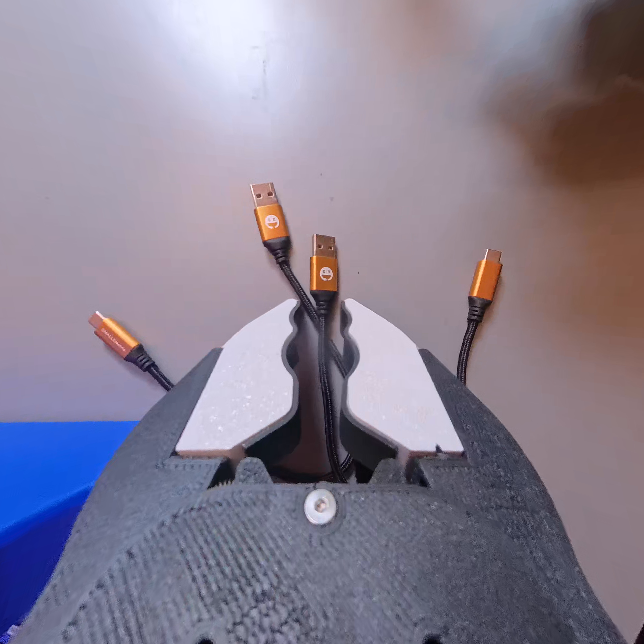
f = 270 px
**Question:** what is distance of the spot at (295, 322) to the camera
Use cm. Number only.
**Answer:** 13.4

**Question:** Estimate the camera's range to the spot at (310, 152). Use cm. Number only.
**Answer:** 14.8

**Question:** What's the camera's distance to the spot at (192, 11), in cm? Number only.
**Answer:** 14.7

**Question:** Tell me the distance from the camera to the spot at (542, 318). Use cm. Number only.
**Answer:** 14.8

**Question:** Give me the depth of the spot at (622, 387). Use cm. Number only.
**Answer:** 14.8

